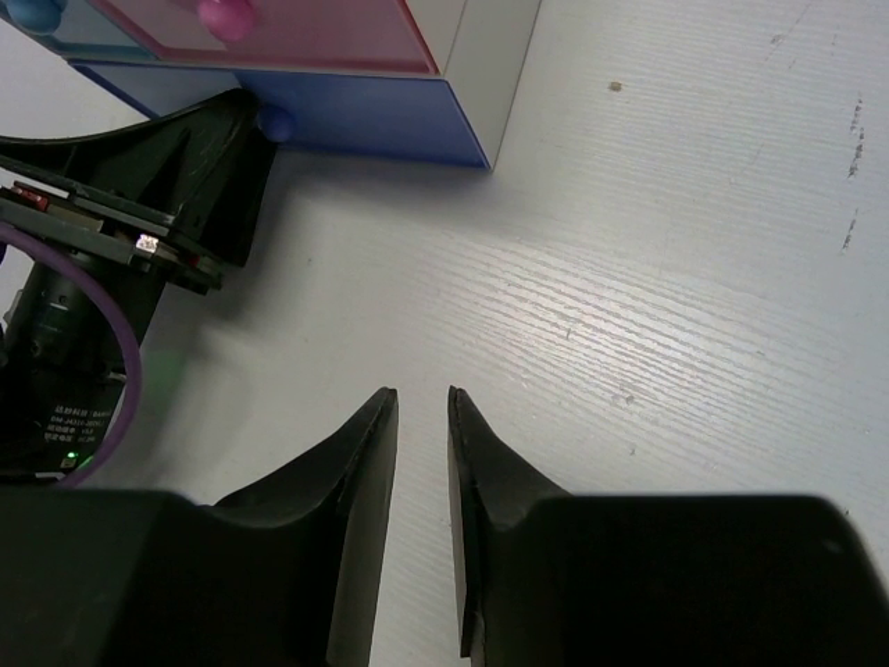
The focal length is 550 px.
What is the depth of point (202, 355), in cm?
32.4
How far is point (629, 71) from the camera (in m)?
0.271
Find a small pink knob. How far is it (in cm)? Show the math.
Position in the image: (229, 20)
Edges: (202, 21), (254, 21)
Apparent size = 254 - 202 = 52 px
True size ≈ 1.9 cm
Depth = focal length · true size / apparent size = 550 · 1.9 / 52 = 20.1 cm
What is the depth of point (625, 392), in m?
0.244
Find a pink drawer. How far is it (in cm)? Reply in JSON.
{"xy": [366, 35], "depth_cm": 19.8}
